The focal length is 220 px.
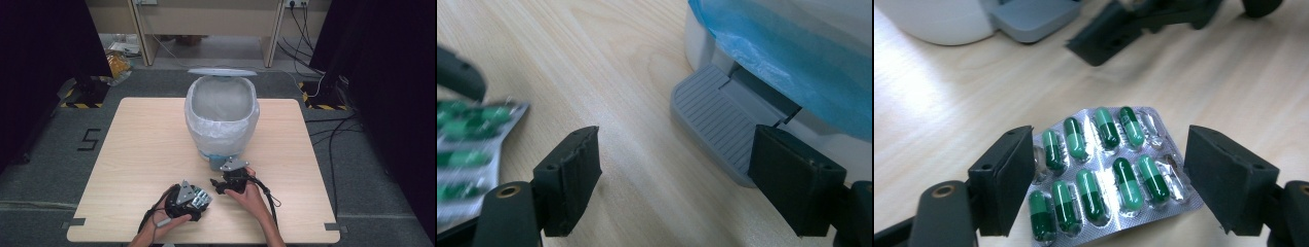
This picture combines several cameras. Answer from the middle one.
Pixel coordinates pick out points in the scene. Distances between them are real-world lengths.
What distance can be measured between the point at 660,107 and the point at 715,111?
1.36 inches

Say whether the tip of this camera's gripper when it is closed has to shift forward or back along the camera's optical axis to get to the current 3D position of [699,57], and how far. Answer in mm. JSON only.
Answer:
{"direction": "forward", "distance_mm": 23}

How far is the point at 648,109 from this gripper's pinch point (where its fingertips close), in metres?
0.030

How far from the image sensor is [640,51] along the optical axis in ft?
0.543

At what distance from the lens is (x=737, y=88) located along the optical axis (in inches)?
4.86

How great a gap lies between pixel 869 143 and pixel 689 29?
107 millimetres

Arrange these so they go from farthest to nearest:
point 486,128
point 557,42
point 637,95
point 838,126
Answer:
point 557,42 → point 637,95 → point 486,128 → point 838,126

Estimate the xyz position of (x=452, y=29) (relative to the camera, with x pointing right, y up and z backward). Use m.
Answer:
(-0.151, 0.071, -0.167)

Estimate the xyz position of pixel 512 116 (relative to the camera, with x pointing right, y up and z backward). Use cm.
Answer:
(-7.7, 0.4, -12.1)

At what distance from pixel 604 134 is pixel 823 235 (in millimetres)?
101

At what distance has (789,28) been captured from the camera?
0.082 m

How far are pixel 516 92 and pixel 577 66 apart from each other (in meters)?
0.041

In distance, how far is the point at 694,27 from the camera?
13.2 centimetres

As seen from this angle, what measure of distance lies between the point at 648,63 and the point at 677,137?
62 millimetres

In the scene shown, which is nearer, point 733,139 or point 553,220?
point 553,220

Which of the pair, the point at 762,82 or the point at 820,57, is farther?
the point at 762,82

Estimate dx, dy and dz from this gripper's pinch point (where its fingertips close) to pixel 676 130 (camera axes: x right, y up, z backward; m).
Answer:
(0.004, 0.003, -0.017)

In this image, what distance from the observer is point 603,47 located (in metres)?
0.165

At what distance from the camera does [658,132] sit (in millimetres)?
127

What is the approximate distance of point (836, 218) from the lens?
0.062m

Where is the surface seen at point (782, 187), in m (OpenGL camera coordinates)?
(0.043, -0.021, -0.074)

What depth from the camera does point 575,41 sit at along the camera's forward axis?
0.167m

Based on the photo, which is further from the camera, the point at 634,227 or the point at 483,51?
the point at 483,51

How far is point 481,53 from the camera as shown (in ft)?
0.508

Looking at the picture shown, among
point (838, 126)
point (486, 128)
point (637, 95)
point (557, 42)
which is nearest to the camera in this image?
point (838, 126)

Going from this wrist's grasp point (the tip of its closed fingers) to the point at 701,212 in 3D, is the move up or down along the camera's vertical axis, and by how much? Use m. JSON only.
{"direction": "down", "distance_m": 0.035}

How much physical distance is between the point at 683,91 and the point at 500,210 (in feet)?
0.315
